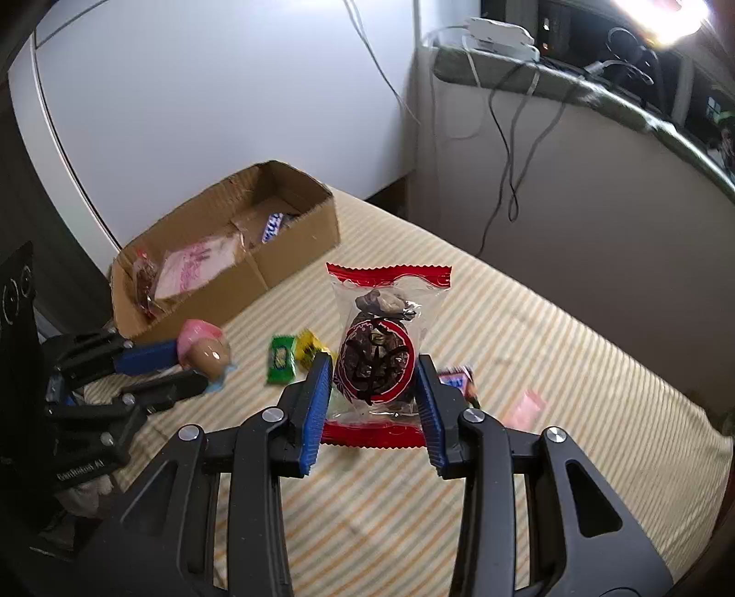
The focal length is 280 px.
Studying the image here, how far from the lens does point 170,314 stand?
0.651ft

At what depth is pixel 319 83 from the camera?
35.1cm

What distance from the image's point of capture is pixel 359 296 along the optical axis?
0.398ft

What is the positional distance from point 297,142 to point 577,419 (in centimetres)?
50.1

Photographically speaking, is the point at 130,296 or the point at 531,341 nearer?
the point at 531,341

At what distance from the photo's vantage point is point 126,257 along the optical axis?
26.8cm

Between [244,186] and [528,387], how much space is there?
1.345ft

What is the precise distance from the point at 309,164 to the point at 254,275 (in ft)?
0.894

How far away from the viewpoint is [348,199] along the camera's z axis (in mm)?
370

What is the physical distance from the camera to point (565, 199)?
1.359 feet

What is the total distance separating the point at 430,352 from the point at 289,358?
0.119 metres

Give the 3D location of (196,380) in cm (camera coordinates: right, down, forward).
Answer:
(-9.9, 5.2, 13.5)

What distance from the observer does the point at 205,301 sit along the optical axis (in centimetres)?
22.3

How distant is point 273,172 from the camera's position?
359 mm

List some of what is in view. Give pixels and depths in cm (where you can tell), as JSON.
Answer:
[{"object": "yellow candy", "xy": [308, 349]}, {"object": "egg", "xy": [208, 357], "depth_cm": 14.3}, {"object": "pink packet", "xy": [192, 269], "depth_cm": 25.0}, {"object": "striped table", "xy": [597, 429]}, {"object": "green candy", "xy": [280, 359], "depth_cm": 22.9}, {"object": "box", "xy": [293, 244], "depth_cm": 26.4}]

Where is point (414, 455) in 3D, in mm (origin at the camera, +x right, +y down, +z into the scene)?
(32, 119, 179)

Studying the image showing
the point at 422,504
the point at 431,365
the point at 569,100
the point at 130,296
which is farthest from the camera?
the point at 569,100

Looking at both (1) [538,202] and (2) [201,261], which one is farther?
(1) [538,202]
